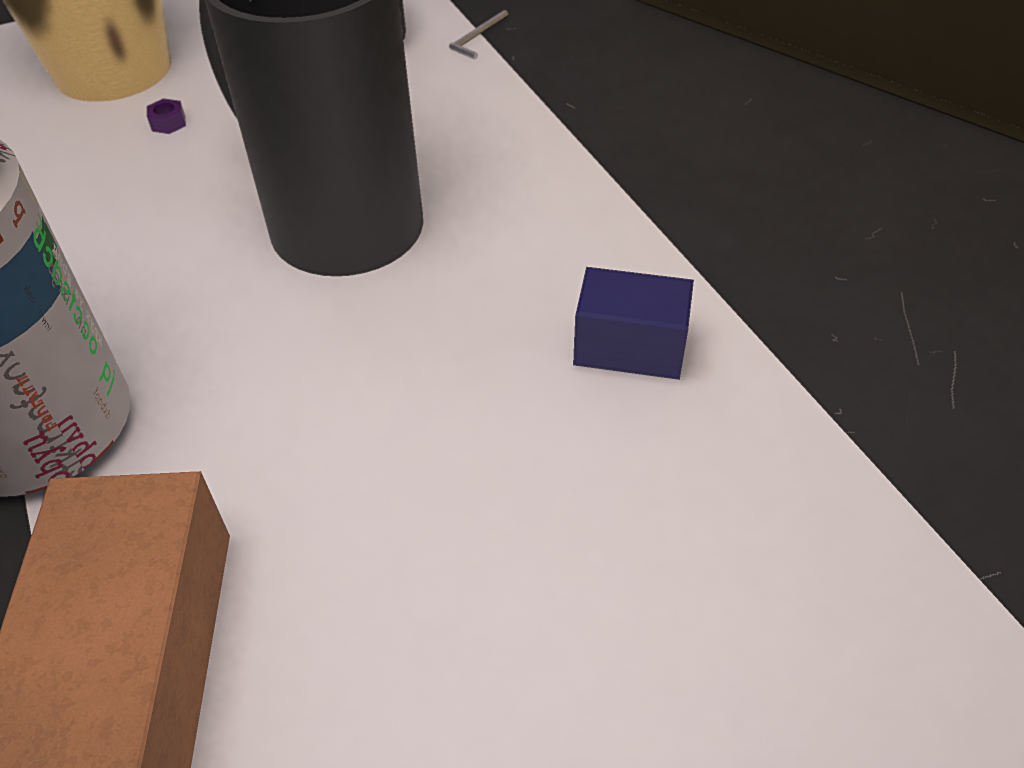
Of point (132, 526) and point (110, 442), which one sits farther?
point (110, 442)

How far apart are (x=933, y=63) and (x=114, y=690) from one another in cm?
41.8

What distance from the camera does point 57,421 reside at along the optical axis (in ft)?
0.986

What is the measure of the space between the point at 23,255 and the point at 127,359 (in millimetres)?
97

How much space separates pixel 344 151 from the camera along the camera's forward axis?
34.5 cm

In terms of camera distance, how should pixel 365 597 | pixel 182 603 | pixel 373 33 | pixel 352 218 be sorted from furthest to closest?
pixel 352 218, pixel 373 33, pixel 365 597, pixel 182 603

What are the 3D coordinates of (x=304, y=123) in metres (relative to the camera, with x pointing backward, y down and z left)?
(-0.334, -0.091, 0.072)

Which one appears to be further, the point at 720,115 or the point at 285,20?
the point at 720,115

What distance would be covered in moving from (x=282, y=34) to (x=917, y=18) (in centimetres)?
28.5

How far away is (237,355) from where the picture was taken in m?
0.361

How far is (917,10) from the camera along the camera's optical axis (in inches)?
16.68

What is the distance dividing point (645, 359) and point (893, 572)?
10.8 cm

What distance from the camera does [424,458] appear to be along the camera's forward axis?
1.074 ft

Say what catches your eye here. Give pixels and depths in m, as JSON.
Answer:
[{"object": "nut", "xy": [166, 116], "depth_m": 0.451}, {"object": "mug", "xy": [322, 125], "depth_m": 0.335}]

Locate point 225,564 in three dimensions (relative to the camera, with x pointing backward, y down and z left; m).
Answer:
(-0.301, 0.057, 0.090)

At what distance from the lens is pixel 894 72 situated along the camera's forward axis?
17.92 inches

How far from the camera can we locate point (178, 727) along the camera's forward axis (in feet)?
0.824

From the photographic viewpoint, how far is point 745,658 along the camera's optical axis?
278mm
